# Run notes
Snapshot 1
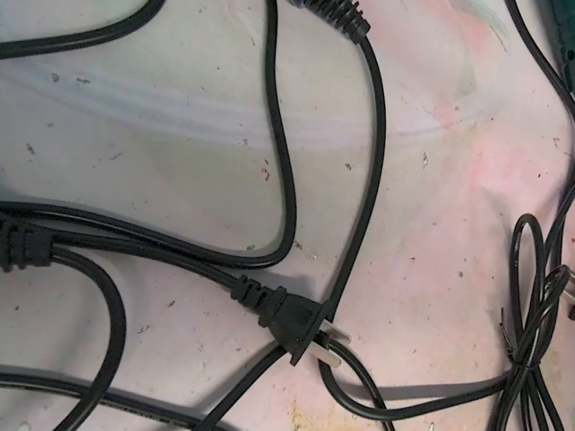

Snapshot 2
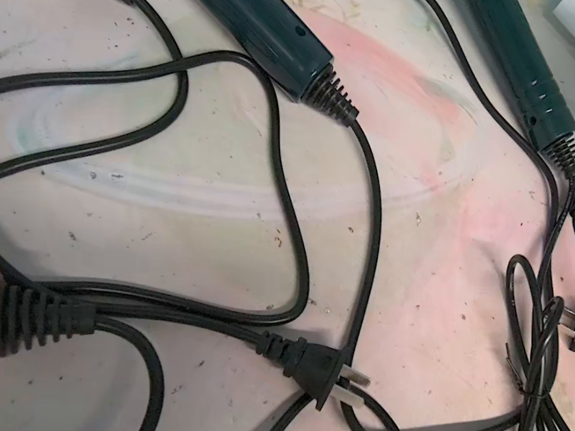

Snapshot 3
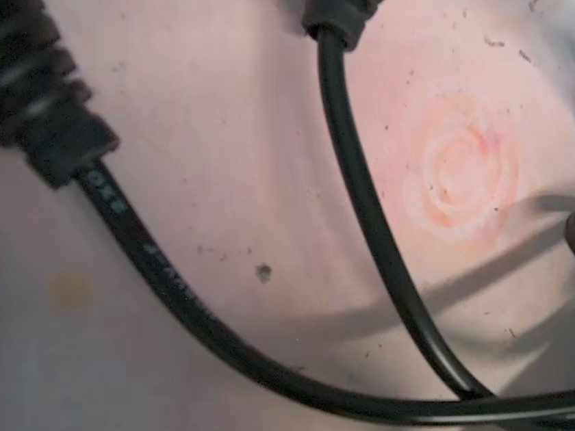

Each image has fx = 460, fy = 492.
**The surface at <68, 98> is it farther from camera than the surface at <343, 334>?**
no

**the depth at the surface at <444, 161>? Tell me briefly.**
Around 10.7 cm.

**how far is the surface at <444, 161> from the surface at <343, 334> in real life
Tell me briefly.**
Roughly 4.5 cm.

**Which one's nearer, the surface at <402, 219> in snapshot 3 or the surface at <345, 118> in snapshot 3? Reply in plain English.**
The surface at <345, 118> in snapshot 3, by the look of it.

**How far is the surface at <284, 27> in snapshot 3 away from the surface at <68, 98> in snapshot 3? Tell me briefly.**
Somewhere around 4.3 cm.

